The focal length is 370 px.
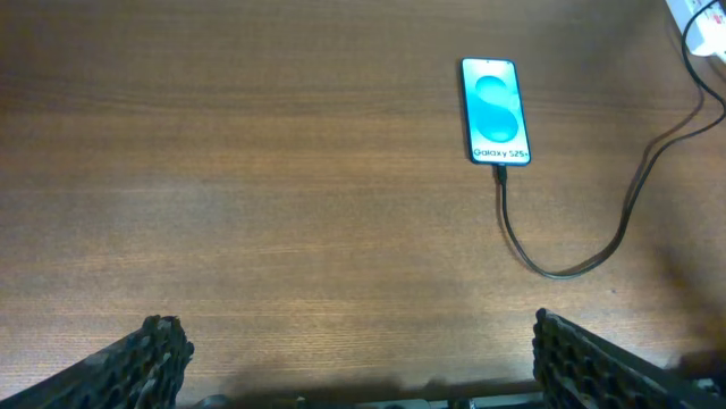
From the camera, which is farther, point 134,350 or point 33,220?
point 33,220

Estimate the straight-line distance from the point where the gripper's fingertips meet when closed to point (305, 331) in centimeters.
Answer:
29.0

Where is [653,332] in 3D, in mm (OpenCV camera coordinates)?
(319, 139, 400)

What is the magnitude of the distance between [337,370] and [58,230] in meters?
0.318

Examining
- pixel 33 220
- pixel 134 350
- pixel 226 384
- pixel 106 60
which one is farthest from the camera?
pixel 106 60

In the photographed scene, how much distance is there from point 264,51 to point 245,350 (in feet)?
1.185

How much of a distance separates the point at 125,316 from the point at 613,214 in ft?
1.808

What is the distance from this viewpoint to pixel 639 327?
400mm

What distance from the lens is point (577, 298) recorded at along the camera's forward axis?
1.327 ft

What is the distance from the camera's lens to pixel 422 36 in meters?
0.512

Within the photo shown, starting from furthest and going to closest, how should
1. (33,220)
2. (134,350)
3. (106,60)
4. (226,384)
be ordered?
(106,60)
(33,220)
(226,384)
(134,350)

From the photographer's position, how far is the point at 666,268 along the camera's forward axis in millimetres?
428

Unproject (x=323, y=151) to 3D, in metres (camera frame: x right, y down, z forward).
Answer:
(-0.047, -0.063, 0.435)

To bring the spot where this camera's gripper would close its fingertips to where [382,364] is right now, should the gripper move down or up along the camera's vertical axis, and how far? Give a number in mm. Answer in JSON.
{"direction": "down", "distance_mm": 122}

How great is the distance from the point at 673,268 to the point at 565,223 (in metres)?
0.136

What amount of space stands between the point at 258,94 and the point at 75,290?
28.3cm

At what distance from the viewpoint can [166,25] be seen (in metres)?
0.475

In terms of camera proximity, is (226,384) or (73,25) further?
(73,25)

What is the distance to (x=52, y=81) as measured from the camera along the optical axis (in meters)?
0.431

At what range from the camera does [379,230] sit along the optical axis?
409 millimetres

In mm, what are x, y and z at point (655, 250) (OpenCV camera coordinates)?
(347, 54, 434)

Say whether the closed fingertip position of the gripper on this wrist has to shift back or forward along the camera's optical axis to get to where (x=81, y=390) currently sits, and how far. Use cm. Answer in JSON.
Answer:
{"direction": "back", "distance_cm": 3.4}

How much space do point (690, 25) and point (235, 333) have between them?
764 mm

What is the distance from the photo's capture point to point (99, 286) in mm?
359

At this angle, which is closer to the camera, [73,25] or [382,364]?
[382,364]

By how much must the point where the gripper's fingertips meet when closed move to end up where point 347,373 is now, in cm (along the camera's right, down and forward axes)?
(-1.5, 12.9, 26.1)

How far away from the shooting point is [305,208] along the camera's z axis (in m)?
0.409
